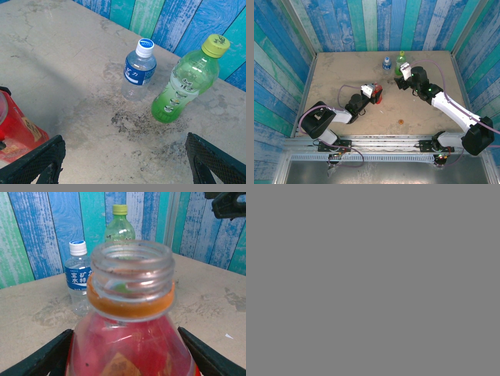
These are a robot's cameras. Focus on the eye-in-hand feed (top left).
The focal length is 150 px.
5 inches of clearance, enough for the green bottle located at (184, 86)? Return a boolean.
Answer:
true
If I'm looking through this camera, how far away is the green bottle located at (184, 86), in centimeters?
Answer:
24.0
